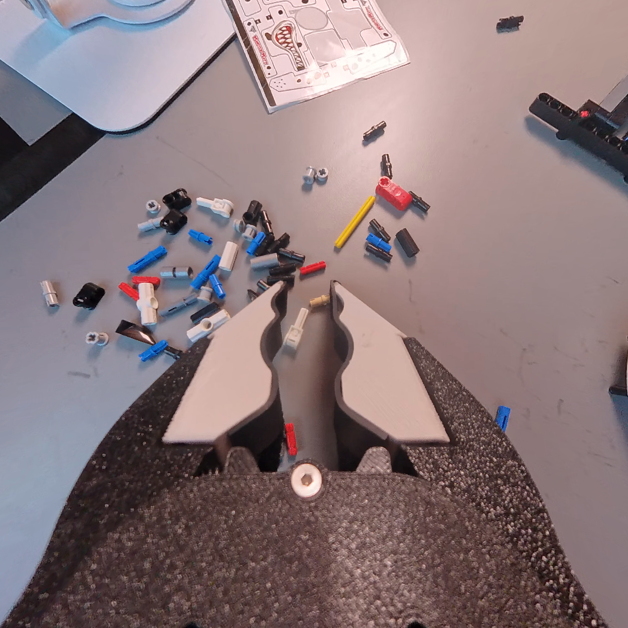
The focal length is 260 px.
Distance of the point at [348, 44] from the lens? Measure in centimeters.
Looks like 18.7 cm.
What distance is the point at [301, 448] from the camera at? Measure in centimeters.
Looks like 14.0 cm.
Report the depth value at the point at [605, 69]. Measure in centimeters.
I'd say 17.9 cm.
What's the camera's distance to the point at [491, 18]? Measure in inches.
Roughly 7.5 in.
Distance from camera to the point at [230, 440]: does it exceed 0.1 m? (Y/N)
N
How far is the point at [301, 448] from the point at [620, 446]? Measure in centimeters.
Roughly 16.4 cm in a straight line.
